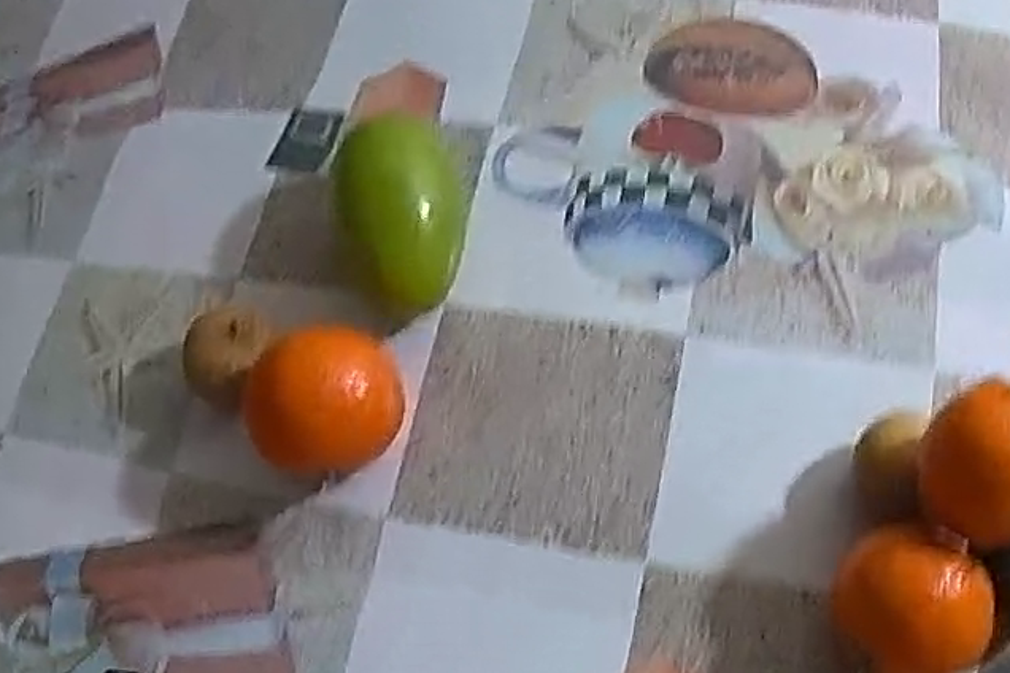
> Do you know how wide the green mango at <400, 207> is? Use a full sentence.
The green mango at <400, 207> has a width of 1.4 in.
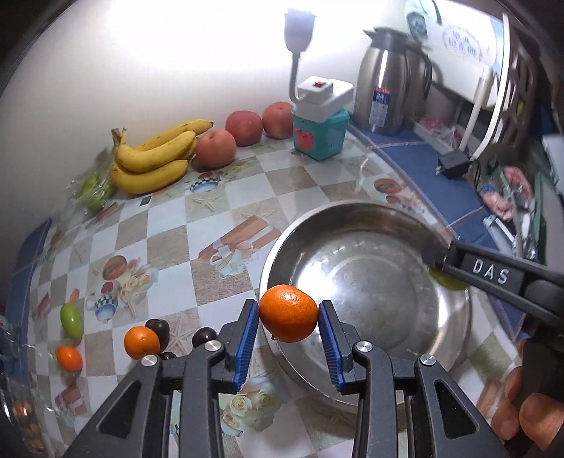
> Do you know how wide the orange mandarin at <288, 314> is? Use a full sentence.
The orange mandarin at <288, 314> has a width of 1.2 in.
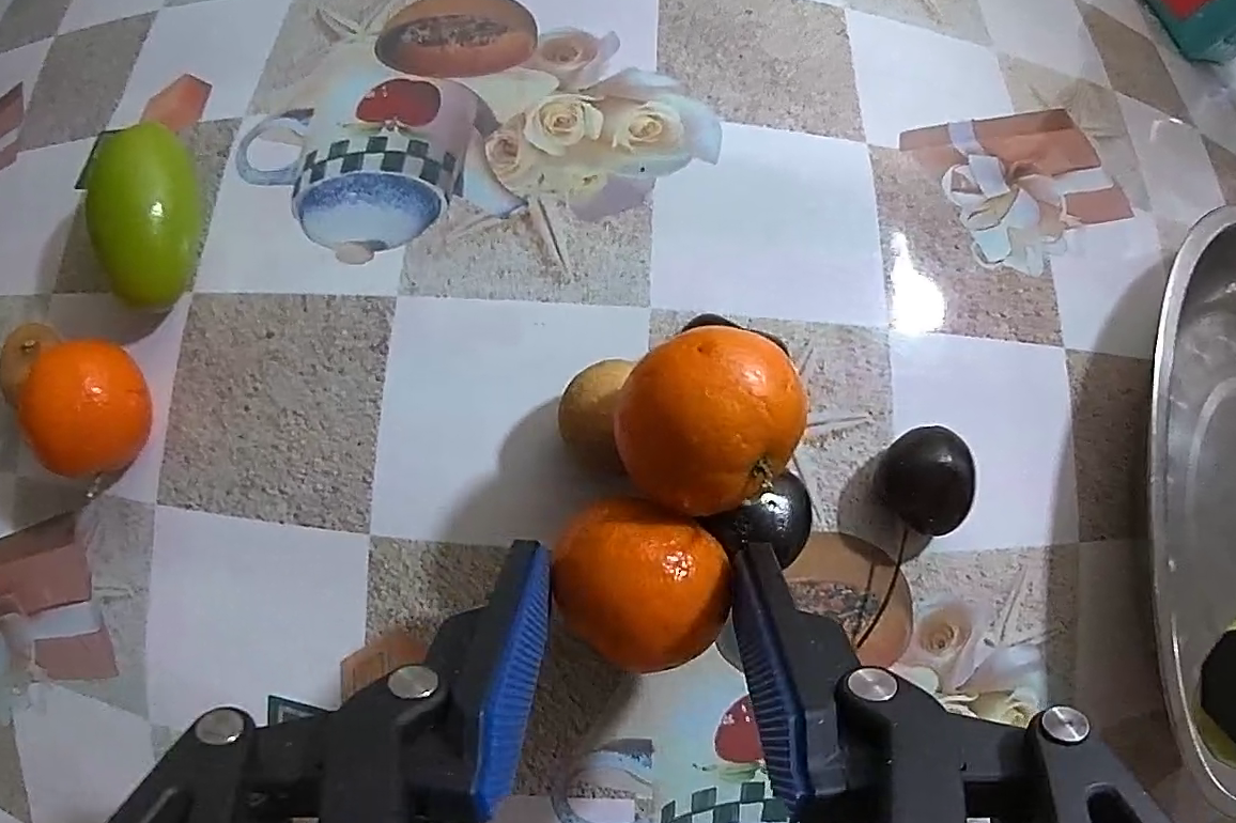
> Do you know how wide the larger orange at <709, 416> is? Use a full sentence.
The larger orange at <709, 416> has a width of 1.4 in.
